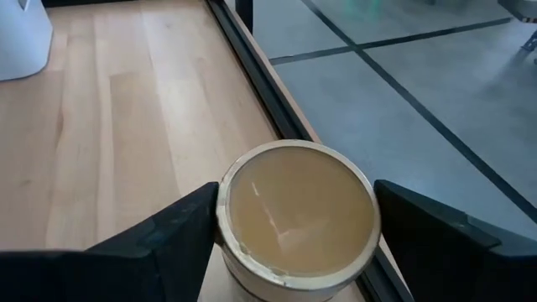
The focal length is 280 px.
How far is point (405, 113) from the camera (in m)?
1.548
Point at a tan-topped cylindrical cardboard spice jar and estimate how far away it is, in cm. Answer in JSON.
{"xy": [295, 213], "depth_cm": 10.7}
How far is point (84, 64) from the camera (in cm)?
31.9
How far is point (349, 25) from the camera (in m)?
2.188
